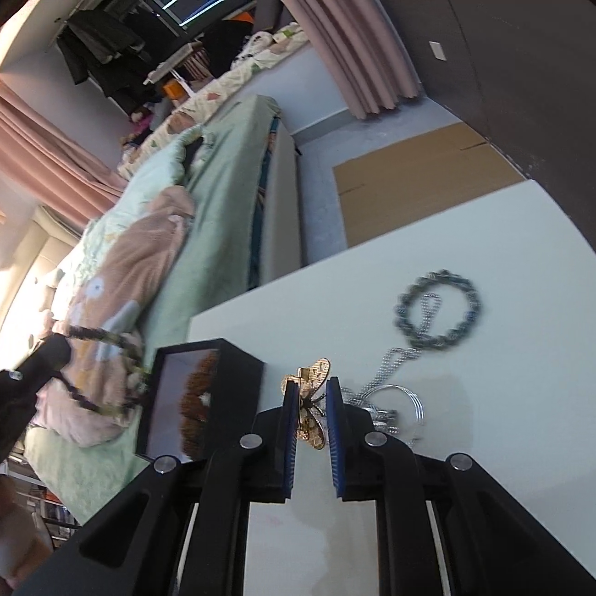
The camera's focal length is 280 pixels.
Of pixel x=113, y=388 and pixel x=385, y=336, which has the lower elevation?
Pixel x=385, y=336
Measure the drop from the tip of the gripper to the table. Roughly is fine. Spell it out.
Three inches
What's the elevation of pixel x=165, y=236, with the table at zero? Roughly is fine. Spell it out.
One inch
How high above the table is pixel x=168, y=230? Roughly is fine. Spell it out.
One inch
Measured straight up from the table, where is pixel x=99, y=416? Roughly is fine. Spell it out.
Two inches
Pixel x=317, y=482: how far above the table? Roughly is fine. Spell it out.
Zero inches
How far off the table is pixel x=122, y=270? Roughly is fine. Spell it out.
Three inches
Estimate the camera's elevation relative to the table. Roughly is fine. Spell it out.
Eight inches
